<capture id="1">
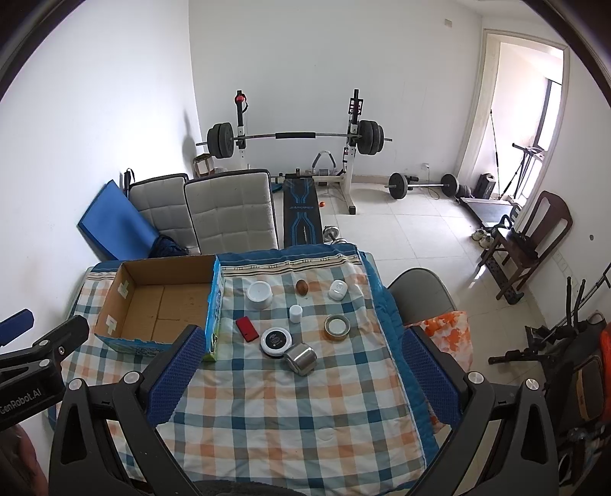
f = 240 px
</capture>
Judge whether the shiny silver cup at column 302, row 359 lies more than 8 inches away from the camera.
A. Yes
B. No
A. Yes
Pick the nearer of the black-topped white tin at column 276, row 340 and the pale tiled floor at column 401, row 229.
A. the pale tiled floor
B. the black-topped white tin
B. the black-topped white tin
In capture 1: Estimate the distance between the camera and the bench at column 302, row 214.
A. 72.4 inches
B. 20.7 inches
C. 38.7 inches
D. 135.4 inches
A. 72.4 inches
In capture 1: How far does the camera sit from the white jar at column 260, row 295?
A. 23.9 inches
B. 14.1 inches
A. 23.9 inches
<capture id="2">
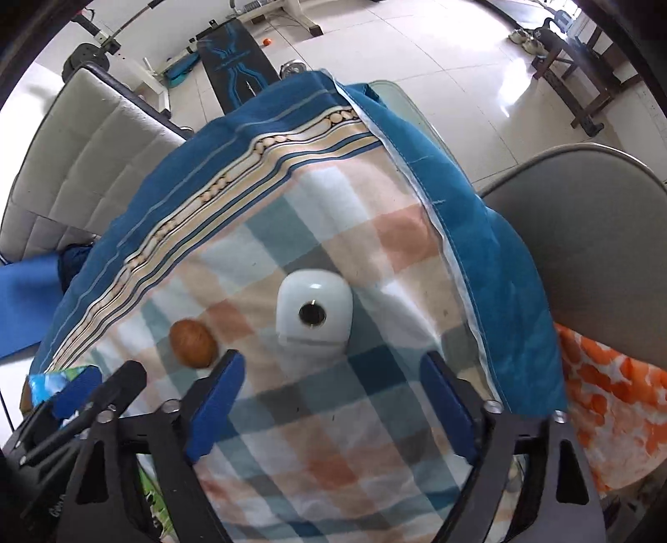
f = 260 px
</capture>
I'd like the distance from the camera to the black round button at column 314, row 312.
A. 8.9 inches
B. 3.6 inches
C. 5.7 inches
C. 5.7 inches
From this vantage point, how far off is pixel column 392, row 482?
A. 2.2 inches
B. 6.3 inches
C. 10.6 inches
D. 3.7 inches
B. 6.3 inches
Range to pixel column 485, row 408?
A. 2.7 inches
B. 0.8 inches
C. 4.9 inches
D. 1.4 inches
A. 2.7 inches
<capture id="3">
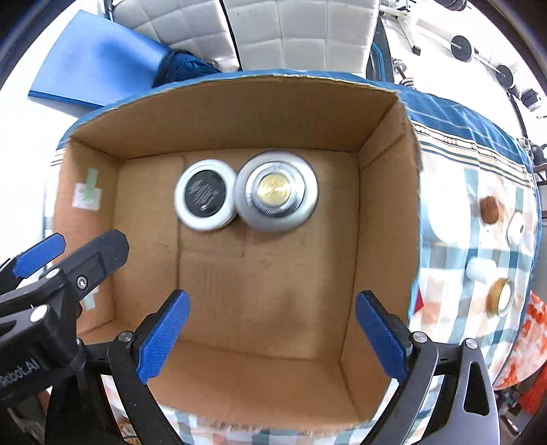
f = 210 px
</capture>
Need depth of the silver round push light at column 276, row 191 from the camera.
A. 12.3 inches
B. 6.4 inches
B. 6.4 inches
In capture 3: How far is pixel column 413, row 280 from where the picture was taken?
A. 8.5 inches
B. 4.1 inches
B. 4.1 inches
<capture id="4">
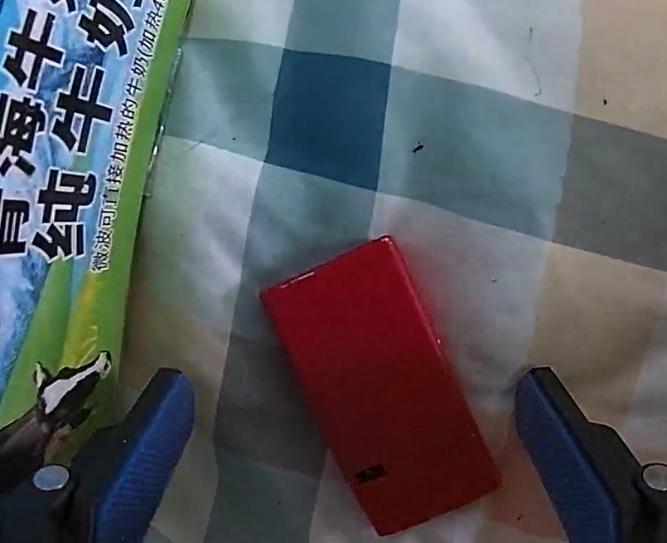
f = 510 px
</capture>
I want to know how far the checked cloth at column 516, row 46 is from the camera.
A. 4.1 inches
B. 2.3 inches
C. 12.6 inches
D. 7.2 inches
A. 4.1 inches
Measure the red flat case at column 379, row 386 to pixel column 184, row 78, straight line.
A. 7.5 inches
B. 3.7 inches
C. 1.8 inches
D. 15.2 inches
B. 3.7 inches
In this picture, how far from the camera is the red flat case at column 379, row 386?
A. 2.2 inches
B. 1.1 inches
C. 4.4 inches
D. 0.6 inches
C. 4.4 inches
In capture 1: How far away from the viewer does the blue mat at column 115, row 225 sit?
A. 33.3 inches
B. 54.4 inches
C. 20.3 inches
A. 33.3 inches
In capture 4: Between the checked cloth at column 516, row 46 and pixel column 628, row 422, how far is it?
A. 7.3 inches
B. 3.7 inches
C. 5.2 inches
B. 3.7 inches
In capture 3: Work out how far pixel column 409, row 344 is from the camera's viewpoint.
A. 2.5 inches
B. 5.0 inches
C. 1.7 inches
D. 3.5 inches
A. 2.5 inches
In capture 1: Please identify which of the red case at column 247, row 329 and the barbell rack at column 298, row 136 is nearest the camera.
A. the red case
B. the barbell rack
A. the red case
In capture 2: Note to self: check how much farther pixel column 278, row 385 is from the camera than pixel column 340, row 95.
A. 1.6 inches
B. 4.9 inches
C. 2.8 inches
A. 1.6 inches
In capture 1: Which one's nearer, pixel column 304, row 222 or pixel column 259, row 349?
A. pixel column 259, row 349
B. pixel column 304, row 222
A. pixel column 259, row 349
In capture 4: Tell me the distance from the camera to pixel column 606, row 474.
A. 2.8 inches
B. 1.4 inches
A. 2.8 inches
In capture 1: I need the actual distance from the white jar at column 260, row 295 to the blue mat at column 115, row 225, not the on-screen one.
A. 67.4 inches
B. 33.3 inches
B. 33.3 inches
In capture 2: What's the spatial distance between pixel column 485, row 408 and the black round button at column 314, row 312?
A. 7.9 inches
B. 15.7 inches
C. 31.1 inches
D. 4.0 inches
D. 4.0 inches
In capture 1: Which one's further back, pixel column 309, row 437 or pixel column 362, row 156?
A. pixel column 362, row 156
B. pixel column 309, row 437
A. pixel column 362, row 156
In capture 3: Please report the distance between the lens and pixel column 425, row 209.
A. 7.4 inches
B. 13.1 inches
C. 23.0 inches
A. 7.4 inches
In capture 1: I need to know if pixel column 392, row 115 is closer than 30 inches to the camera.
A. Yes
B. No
B. No
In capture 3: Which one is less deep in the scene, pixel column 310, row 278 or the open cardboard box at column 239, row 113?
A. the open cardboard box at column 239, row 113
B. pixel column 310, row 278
A. the open cardboard box at column 239, row 113
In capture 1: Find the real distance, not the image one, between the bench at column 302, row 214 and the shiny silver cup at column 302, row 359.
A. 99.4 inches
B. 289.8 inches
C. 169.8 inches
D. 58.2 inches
D. 58.2 inches
